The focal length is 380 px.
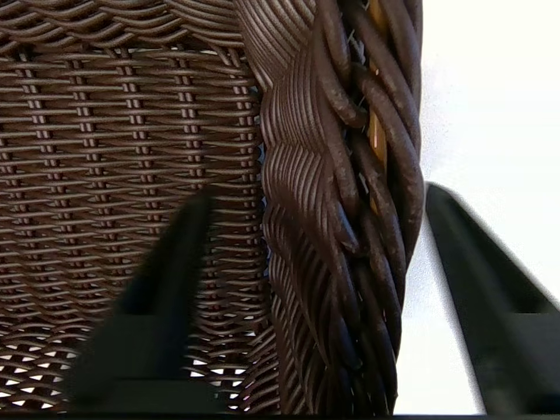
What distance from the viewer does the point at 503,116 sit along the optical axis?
0.179 metres

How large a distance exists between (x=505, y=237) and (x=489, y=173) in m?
0.036

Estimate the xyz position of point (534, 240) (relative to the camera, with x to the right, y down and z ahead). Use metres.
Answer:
(0.133, 0.016, 0.195)

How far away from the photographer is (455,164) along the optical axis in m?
0.187

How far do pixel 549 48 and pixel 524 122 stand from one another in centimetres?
3.3

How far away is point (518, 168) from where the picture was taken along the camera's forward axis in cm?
18.5

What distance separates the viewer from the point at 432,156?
7.33 inches

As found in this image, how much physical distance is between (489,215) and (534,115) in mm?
52

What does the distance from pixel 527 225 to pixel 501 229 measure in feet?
0.043

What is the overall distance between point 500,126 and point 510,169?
0.073 ft

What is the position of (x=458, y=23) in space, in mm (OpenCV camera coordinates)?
(80, -84, 169)

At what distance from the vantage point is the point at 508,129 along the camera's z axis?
18.0 centimetres

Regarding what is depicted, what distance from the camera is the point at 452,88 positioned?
17.7 cm

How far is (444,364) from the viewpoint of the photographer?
221 millimetres

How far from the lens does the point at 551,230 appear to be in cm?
19.3

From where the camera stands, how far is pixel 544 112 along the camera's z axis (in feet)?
0.579

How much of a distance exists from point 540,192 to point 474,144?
43 millimetres

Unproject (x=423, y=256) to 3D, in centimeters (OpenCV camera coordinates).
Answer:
(7.7, 2.5, 20.0)
